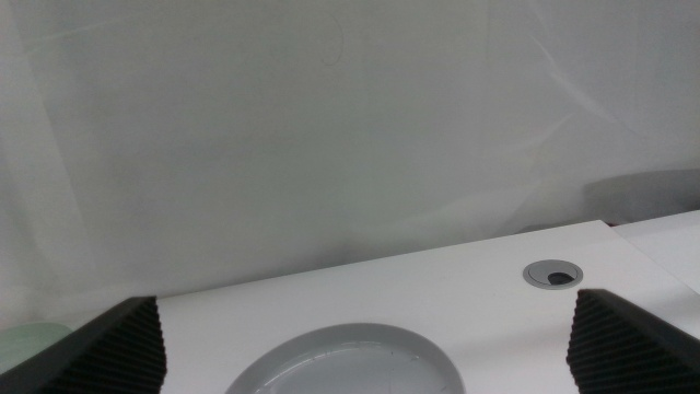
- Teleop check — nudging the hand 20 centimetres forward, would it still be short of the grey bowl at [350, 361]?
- Yes
